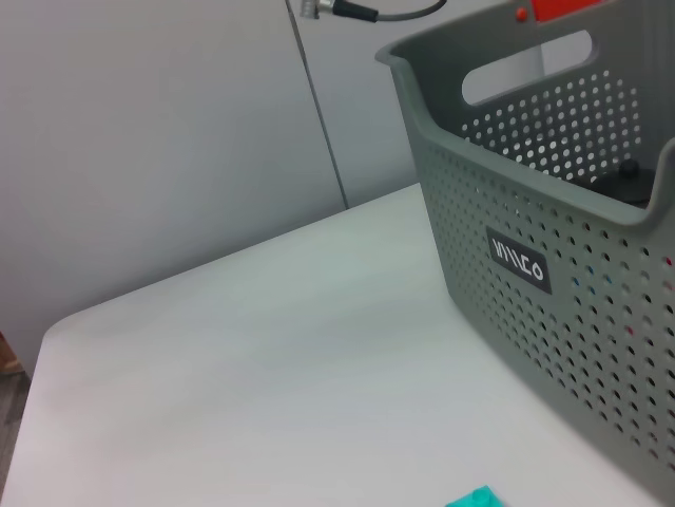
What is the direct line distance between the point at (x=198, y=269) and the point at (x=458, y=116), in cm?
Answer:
34.1 centimeters
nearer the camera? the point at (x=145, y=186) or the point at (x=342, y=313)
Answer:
the point at (x=342, y=313)
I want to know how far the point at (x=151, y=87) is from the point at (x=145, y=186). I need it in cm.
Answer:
10.2 centimeters
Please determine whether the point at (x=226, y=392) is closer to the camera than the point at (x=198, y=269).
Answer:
yes
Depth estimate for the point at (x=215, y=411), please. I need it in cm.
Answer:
46.4 centimeters
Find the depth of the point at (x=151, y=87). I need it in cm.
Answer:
63.0 centimeters
